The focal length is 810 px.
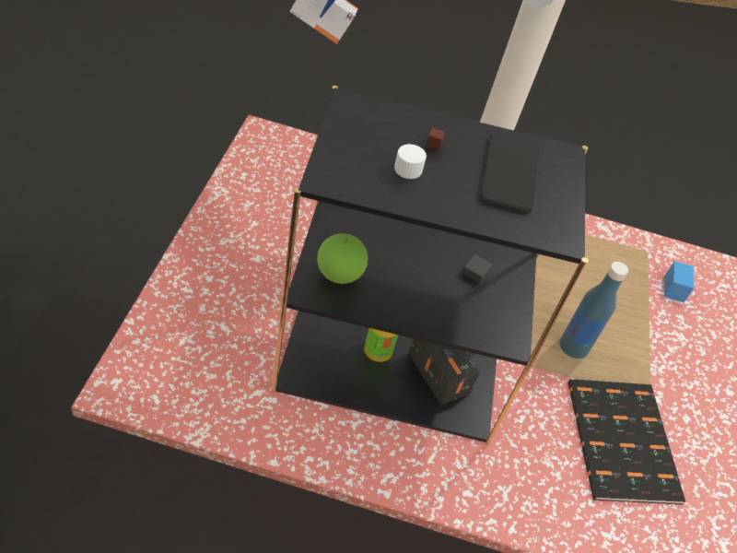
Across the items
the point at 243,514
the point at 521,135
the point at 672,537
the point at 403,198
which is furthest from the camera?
the point at 243,514

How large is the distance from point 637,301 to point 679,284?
0.092m

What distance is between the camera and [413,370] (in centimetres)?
147.5

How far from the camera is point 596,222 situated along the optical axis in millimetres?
1831

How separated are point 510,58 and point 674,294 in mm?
648

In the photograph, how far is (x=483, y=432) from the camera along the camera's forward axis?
1413mm

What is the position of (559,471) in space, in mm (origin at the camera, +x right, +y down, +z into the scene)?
(328, 335, 1398)

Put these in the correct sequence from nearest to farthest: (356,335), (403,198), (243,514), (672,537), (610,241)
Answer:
1. (403,198)
2. (672,537)
3. (356,335)
4. (610,241)
5. (243,514)

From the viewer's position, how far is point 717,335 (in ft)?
5.456

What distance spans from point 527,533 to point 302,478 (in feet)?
1.225

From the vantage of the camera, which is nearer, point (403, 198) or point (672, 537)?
point (403, 198)

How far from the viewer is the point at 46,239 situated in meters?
2.419

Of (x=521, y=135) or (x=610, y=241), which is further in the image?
(x=610, y=241)

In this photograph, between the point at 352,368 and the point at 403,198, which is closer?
the point at 403,198

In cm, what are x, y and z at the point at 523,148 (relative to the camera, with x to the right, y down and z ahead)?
(22.4, -18.4, 117.3)

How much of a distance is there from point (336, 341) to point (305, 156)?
0.519 metres

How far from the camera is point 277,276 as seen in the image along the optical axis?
1584 millimetres

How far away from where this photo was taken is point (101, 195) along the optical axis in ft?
8.421

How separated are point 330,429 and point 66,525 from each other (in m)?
0.862

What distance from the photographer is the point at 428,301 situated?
4.192 feet

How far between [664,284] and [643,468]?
476 millimetres

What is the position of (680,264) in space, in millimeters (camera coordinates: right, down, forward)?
(657, -26, 1714)

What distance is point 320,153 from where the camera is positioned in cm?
111.0
